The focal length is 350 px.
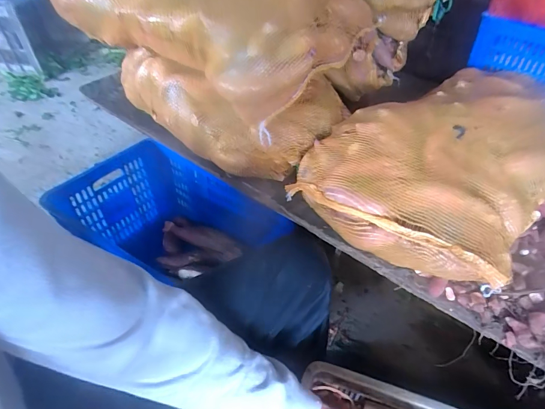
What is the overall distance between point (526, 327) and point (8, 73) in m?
2.30

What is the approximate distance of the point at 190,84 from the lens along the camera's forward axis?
2.566 feet

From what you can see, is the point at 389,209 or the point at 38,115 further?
the point at 38,115

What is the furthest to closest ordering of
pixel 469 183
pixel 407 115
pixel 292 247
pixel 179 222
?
pixel 179 222
pixel 407 115
pixel 469 183
pixel 292 247

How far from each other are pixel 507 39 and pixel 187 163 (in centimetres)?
97.8

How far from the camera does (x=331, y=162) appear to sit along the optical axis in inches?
27.06

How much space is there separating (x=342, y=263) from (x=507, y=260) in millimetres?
501

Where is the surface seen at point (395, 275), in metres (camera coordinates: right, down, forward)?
(0.234, 0.133, 0.639)

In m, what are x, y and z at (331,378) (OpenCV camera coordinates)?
(0.104, 0.304, 0.601)

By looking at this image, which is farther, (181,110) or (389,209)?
(181,110)

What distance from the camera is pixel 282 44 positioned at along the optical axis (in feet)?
2.05

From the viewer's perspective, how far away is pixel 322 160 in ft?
2.30

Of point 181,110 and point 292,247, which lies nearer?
point 292,247

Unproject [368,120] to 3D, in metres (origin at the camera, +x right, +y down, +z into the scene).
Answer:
(0.199, -0.173, 0.702)

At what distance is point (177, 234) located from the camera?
110.2 cm

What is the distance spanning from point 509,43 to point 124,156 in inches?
44.48

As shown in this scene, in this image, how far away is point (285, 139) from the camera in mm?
724

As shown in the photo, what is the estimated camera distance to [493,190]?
0.58 metres

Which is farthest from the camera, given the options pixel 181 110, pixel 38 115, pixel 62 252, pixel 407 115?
pixel 38 115

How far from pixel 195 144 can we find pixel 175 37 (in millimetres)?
222

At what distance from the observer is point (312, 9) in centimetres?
63.8

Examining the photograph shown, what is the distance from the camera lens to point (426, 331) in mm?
922

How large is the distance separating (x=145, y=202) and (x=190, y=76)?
1.539 feet
